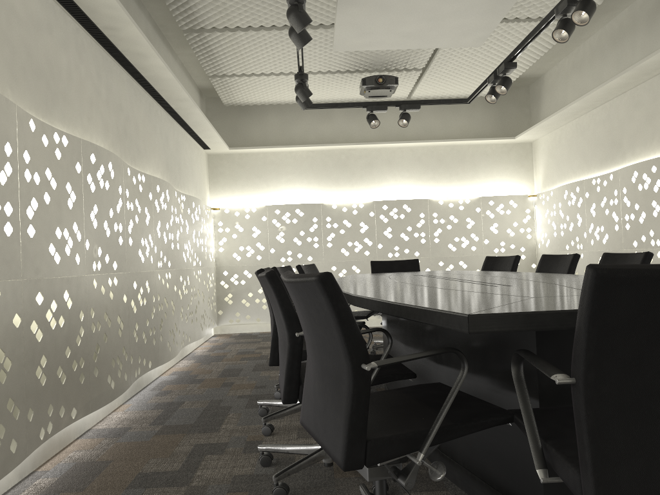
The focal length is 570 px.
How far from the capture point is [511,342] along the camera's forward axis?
5.22ft

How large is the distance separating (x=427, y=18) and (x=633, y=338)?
2.75 m

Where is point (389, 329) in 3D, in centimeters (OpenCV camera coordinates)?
(29, 40, 280)

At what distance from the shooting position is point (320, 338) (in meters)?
1.39

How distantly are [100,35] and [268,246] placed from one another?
3495mm

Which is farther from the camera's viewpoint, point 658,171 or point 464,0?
point 658,171

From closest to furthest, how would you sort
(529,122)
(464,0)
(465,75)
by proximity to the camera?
(464,0)
(465,75)
(529,122)

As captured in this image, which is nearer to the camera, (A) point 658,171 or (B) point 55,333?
(B) point 55,333

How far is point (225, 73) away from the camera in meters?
5.12

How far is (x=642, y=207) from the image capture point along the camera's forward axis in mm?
4315

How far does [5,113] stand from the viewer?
79.8 inches

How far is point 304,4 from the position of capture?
277 cm

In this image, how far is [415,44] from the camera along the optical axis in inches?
146

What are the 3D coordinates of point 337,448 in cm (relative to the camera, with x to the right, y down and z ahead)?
(2, 46, 131)

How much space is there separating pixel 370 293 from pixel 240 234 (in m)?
4.43

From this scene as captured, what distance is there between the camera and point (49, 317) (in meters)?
2.44

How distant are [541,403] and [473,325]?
46 cm

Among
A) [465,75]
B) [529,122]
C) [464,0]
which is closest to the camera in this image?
[464,0]

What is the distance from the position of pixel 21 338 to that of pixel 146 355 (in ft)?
5.28

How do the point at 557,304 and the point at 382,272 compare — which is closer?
the point at 557,304

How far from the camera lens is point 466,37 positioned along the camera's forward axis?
3.62 meters

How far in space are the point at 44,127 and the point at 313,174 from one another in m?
4.21

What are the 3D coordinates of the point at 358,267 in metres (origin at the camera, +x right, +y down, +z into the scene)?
(0.32, 0.22, 6.31)
